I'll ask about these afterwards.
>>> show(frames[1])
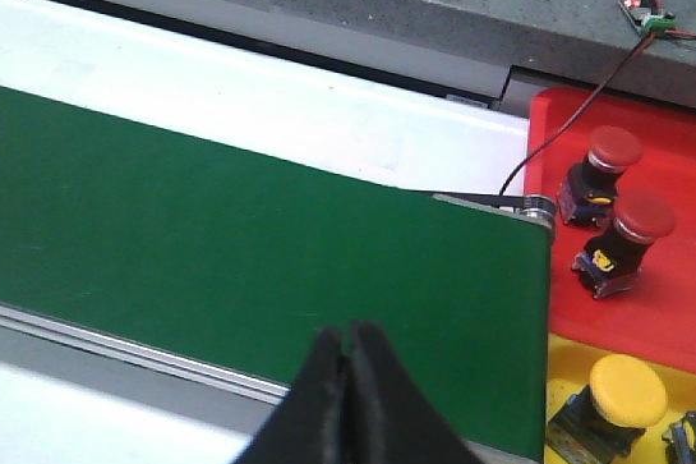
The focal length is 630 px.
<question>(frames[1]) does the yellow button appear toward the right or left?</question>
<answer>right</answer>
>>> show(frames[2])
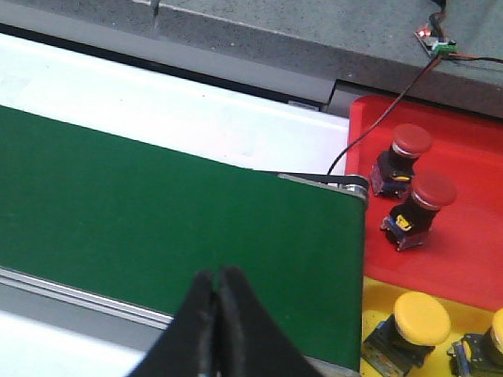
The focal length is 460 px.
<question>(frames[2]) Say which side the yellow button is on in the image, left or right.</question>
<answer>right</answer>
